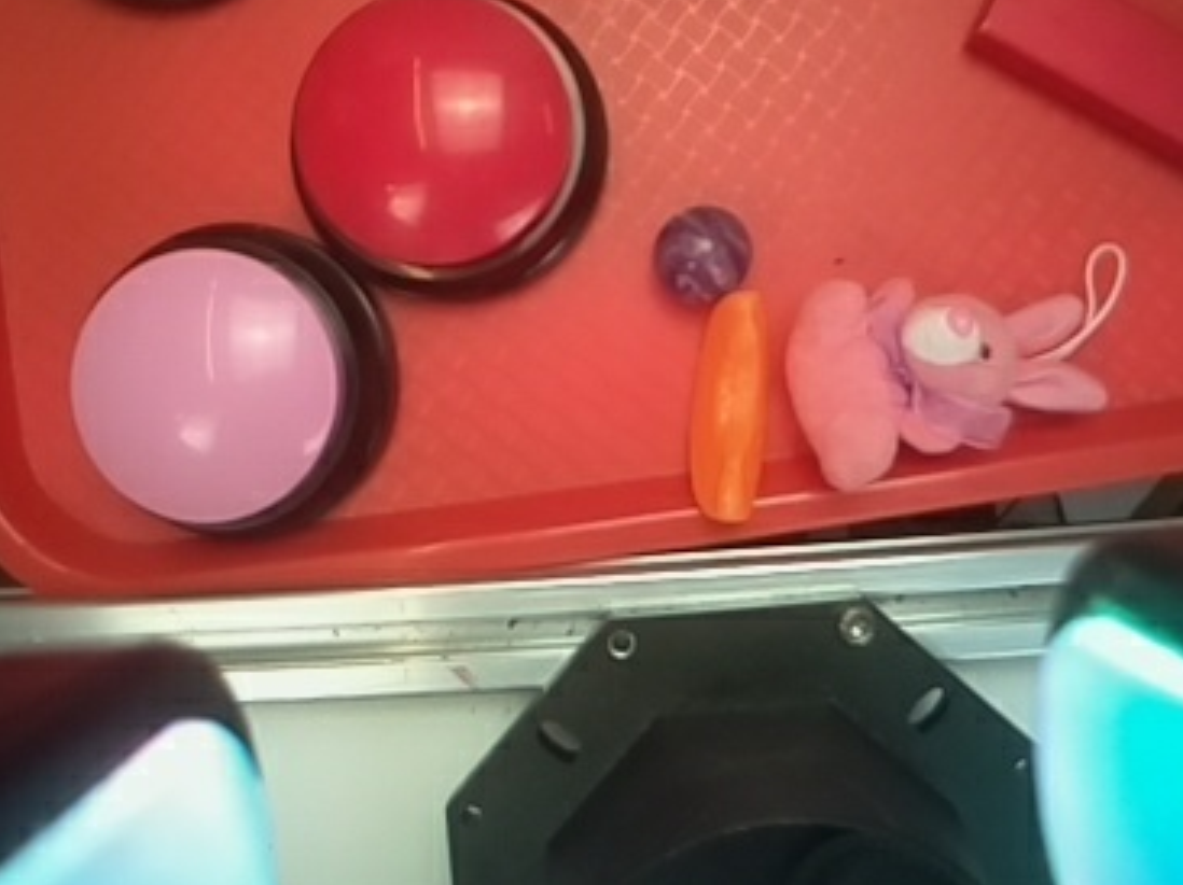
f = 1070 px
Prompt: If the camera image is displayed rotated a half-turn, which side, left or right, would the pink plush toy be on relative to the red block at <1123, 66>?
Response: right

Prompt: A speaker who always confuses left and right asks for 'the left one' of the pink plush toy and the red button at <441, 121> in this picture. Which do they actually want, the red button at <441, 121> or the pink plush toy?
Response: the pink plush toy

Prompt: To push the red block at <1123, 66> off the farther of the photo's left and right edges, which side of it do I poke, right or left?
Response: right

Prompt: Which way would a fan aimed from the red button at <441, 121> at the pink-lilac button at <208, 389> push the air, left or right as seen by the camera?
Response: left

Prompt: If this picture were projected onto a translucent screen, which side would the pink-lilac button at <208, 389> be on for someone watching from behind it: right or left?
Response: right

